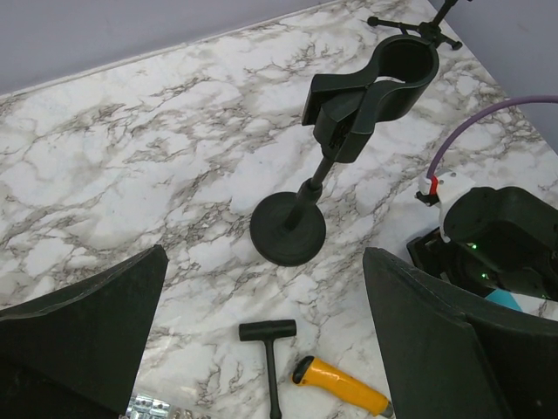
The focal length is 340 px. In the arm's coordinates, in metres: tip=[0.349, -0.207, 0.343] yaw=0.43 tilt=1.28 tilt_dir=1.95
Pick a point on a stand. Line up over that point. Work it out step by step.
Stand: pixel (345, 104)
Spot straight below the gripper: (232, 323)
Offset right in the image ≈ 0.051 m
Offset up in the image ≈ 0.107 m
Image right, in the arm's axes = (cos(yaw), sin(yaw)) = (cos(0.43), sin(0.43)) = (0.909, 0.417)
Image up, in the arm's axes = (-sin(yaw), cos(yaw)) = (-0.417, 0.909)
Move = offset right * image right + offset up * image up = 0.051 * (0.909, 0.417) + 0.107 * (-0.417, 0.909) = (0.002, 0.119) m
Target = tip + move = (0.349, -0.207) + (0.002, 0.119) = (0.351, -0.088) m
Length of the move = sqrt(0.002^2 + 0.119^2) = 0.119 m
Lined up before the move (within 0.02 m)? 0.119 >= 0.02, so no
